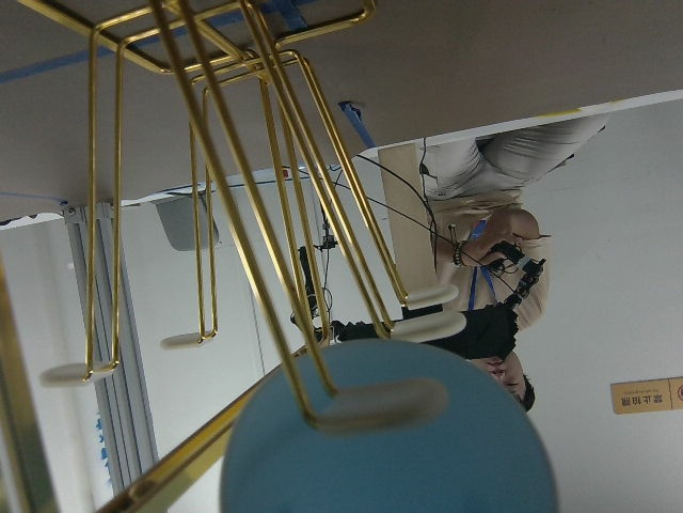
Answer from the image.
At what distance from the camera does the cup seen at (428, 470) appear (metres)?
~0.13 m.
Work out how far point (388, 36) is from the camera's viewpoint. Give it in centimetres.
~30 cm.
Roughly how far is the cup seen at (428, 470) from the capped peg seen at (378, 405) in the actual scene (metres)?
~0.03 m.
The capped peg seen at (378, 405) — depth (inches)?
~4 in.
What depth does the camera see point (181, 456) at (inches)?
~5 in.
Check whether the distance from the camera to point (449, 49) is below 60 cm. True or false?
True.
